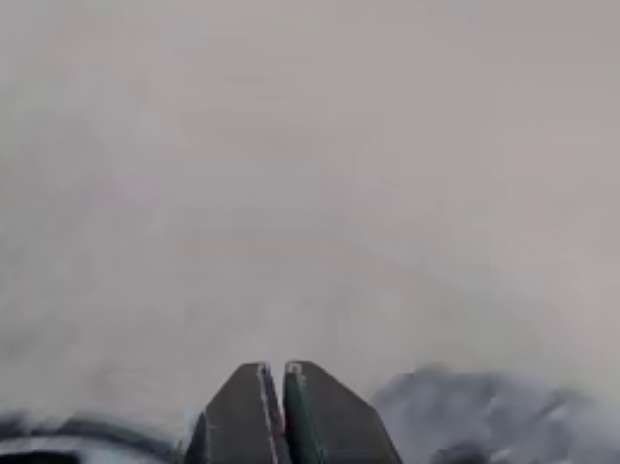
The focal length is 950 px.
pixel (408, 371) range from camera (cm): 22
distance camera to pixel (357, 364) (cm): 22
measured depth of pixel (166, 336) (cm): 22
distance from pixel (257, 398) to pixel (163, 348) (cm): 13
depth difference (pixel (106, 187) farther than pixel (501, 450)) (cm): 4
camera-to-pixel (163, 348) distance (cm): 21
